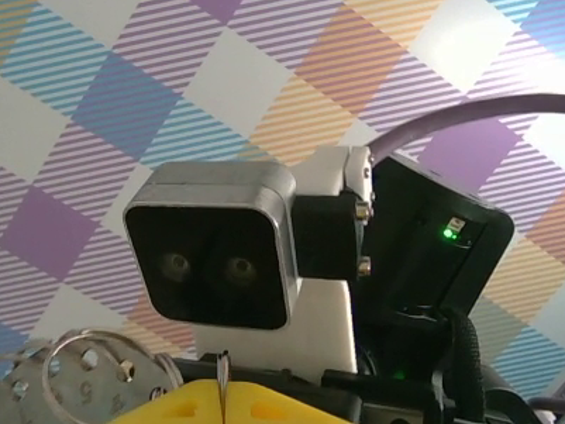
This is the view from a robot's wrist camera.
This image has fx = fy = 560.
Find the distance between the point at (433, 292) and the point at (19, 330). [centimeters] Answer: I get 57.6 cm.
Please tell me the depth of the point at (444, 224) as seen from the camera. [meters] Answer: I'd estimate 0.219 m.
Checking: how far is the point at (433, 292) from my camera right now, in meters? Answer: I'd estimate 0.235 m.
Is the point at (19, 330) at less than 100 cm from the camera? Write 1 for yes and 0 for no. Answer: 1
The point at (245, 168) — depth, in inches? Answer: Somewhere near 5.8 in.
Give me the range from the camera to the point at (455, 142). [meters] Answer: I'd estimate 0.657 m.
